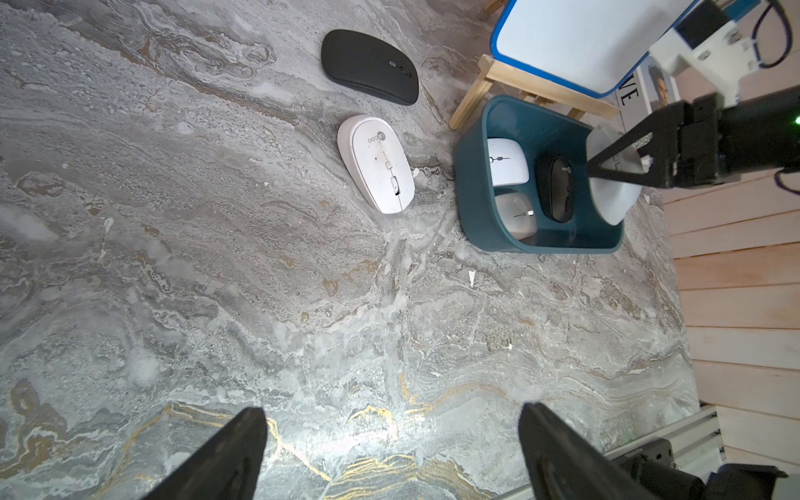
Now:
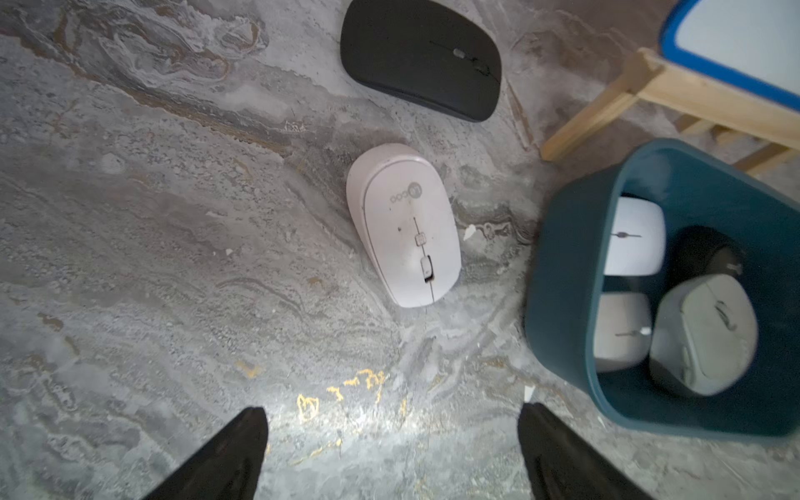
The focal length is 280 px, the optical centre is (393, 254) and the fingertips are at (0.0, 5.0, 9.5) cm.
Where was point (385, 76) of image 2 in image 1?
[351, 75]
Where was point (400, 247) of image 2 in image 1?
[377, 170]
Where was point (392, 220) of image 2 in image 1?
[370, 153]
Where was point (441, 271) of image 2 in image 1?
[403, 188]
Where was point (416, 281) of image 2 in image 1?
[389, 194]
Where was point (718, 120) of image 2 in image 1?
[528, 90]
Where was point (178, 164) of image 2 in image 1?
[227, 129]
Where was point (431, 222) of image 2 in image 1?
[393, 155]
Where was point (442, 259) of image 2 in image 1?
[403, 180]
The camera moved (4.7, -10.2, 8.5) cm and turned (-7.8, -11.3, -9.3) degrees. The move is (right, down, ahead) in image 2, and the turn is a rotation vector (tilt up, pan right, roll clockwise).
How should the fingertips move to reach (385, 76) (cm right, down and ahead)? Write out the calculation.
Match in image 1: (351, 75)
Lens distortion: small, but non-square pixels can throw off triangulation
Depth ≈ 16.8 cm
Right of the camera ≈ -0.5 cm
Down from the camera ≈ -10.0 cm
Offset = (right, down, depth) − fingertips = (-0.5, -10.0, 16.8) − (0.0, 5.0, 9.5) = (-0.5, -15.0, 7.3) cm
If I closed now, would that point be between the fingertips? no
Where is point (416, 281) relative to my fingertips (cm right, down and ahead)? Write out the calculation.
Match in image 1: (389, 194)
Lens distortion: small
With the camera's turn undone = (389, 194) rotated by (7.8, 11.3, 9.3) degrees = (459, 156)
Parallax in y = 156 − 281 = -125 px
Pixels from centre = 156 − 254 = -98 px
Depth = (focal length × move down − pixels from centre × move ahead) ÷ parallax = (280 × (-10.2) − (-98) × 8.5) ÷ (-125) = (-2856 − (-833)) ÷ (-125) = -2023 ÷ (-125) = 16.2 cm
Right of the camera = (x − centre x) × depth ÷ focal length = (416 − 393) × 16.2 ÷ 280 = 1.3 cm
Down from the camera = (y − centre y) × depth ÷ focal length = (281 − 254) × 16.2 ÷ 280 = 1.6 cm
Offset = (right, down, depth) − fingertips = (1.3, 1.6, 16.2) − (0.0, 5.0, 9.5) = (1.3, -3.4, 6.7) cm
If I closed now, would that point be between the fingertips? no
